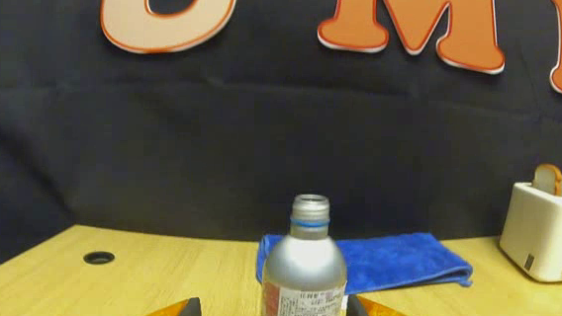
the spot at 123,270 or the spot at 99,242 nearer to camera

The spot at 123,270

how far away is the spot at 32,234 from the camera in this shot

496 mm

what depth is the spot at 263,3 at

460 mm

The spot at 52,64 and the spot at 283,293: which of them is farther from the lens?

The spot at 52,64

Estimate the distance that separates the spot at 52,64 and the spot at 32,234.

397 mm

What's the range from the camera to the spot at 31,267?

354 mm

